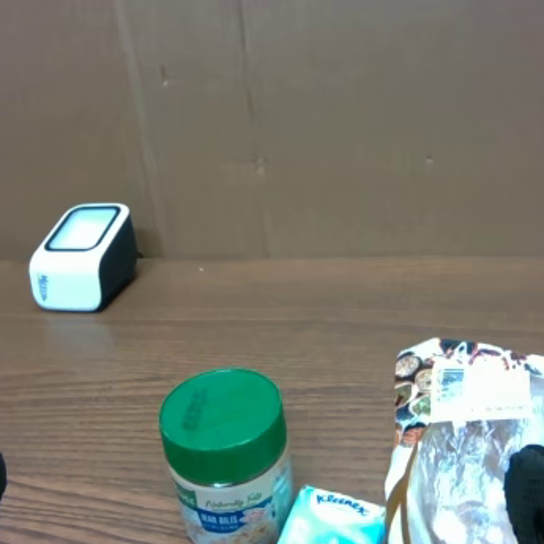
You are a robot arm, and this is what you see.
Q: If someone named the wrong side of the white scanner for the teal tissue pack from the camera's view, which side would the error say: left or right?
A: Left.
Q: To widen the gap between the white scanner and the green-lidded jar, which way in the picture should the white scanner be slid, right or left?
A: Left.
Q: If we keep only the pixel columns to the left of the teal tissue pack's center, is the green-lidded jar's center kept?
A: Yes.
Q: Should the photographer's focus distance for the white scanner be set nearer or farther compared with that for the teal tissue pack?
A: Farther.
Q: From the point of view of a person staring straight into this camera, is the printed snack bag at x=461, y=383 toward their left or right?
A: Left.
